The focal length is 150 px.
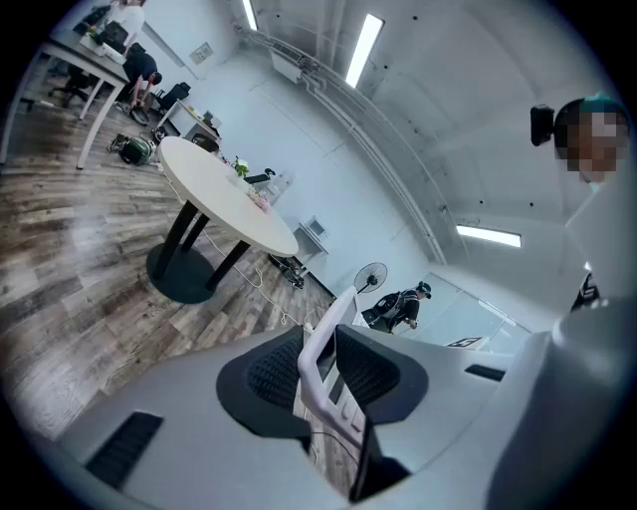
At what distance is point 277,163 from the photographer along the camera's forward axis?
3.012 meters

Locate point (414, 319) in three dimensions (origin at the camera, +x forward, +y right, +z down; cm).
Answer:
(196.8, 147.0, 99.6)

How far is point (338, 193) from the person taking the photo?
10.762 feet

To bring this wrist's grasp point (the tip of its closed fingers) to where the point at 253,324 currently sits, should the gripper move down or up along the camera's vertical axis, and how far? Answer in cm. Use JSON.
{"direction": "down", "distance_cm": 57.0}

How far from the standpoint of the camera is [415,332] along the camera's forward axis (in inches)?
110.93

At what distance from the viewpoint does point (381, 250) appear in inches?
145.07

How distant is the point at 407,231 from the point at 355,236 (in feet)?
4.837

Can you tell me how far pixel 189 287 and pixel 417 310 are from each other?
2725 mm

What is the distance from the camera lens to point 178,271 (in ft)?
2.941

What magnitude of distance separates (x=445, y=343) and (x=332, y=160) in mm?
4513

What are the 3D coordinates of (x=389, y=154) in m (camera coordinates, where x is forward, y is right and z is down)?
(2.812, 1.587, -2.212)

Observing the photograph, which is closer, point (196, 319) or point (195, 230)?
point (196, 319)

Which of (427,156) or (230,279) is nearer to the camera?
(230,279)

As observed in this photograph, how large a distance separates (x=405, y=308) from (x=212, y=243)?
8.754 feet

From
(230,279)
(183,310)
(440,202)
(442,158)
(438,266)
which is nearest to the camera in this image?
(183,310)

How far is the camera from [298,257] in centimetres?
348.4

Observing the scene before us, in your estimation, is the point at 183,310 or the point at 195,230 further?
the point at 195,230

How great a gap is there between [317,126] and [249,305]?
383.0 cm

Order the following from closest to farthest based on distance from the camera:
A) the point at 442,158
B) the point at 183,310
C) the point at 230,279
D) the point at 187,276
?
the point at 183,310, the point at 187,276, the point at 230,279, the point at 442,158

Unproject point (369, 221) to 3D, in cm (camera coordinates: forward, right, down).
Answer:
(348.4, 124.2, -78.7)

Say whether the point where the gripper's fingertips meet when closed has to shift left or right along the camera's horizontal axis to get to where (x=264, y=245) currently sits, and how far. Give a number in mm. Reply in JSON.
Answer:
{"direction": "left", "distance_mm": 227}

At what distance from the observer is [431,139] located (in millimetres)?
2236

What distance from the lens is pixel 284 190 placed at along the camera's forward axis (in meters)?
3.080

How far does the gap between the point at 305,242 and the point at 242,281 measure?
2.013 metres

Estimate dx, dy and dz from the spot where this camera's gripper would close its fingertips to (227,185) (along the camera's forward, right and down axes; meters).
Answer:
(0.611, -0.512, -0.434)

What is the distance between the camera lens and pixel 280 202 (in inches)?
126.63

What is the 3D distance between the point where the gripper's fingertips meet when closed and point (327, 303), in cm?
333.9
